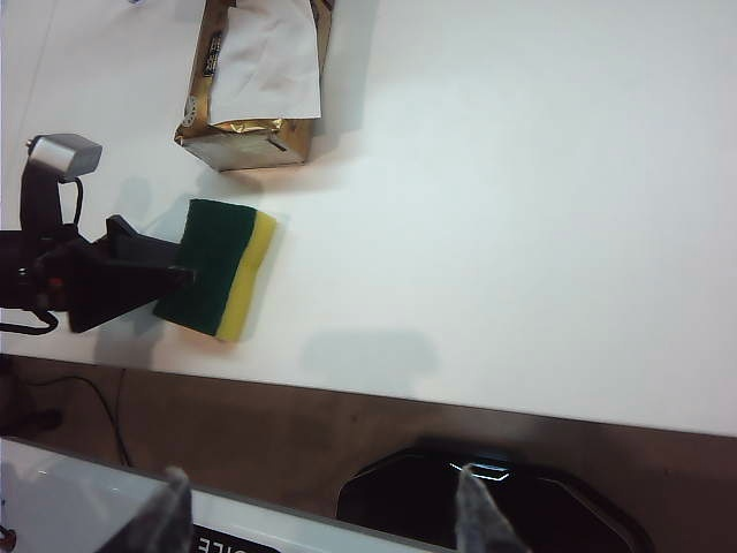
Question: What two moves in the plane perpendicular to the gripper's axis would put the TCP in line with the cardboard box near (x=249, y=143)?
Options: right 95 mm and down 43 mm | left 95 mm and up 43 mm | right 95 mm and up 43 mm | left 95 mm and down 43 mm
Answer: left 95 mm and down 43 mm

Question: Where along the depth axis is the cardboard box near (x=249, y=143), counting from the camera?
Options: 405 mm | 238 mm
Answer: 405 mm

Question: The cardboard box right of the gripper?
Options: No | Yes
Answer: No

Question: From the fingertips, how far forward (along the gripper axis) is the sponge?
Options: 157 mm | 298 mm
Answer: 298 mm

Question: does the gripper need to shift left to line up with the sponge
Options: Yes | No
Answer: Yes

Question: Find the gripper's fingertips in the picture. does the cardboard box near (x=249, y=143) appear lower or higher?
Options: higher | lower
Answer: higher

